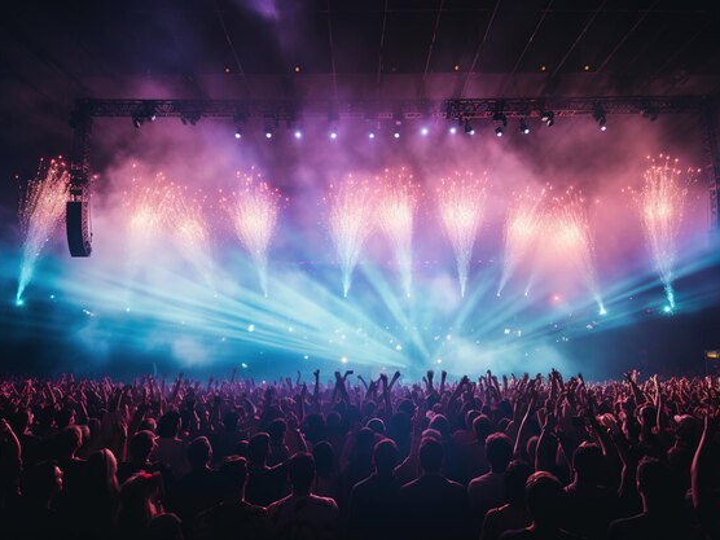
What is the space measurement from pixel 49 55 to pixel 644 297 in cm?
2235

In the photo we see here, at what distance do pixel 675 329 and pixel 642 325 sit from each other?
1566mm

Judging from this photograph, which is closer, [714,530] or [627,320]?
[714,530]

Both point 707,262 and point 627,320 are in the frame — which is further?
point 627,320

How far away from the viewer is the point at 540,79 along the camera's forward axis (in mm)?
11893

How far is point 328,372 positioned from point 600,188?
15.9m

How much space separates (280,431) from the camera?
4.62 m

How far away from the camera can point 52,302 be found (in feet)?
54.2

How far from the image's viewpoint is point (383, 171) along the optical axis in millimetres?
17185

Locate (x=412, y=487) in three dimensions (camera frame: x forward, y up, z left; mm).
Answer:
(3138, -1598, -388)

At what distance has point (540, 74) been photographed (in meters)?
11.6

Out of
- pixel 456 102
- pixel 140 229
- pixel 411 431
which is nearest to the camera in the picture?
pixel 411 431

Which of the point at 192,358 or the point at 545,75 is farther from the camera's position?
the point at 192,358

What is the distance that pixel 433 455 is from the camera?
10.5 feet

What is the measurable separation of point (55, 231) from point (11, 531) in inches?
652

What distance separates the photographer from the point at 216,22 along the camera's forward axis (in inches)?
381

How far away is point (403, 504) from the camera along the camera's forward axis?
308cm

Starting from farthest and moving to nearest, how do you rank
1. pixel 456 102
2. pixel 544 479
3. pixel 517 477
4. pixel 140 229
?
pixel 140 229 → pixel 456 102 → pixel 517 477 → pixel 544 479

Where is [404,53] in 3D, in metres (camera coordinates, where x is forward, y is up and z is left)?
(10.60, 5.36, -1.12)

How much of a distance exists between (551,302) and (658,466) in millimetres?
22219

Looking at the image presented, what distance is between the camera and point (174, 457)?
462cm

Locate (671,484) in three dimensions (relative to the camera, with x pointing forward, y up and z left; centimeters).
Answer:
(245, -125, -181)

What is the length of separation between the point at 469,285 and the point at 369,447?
20.6 metres
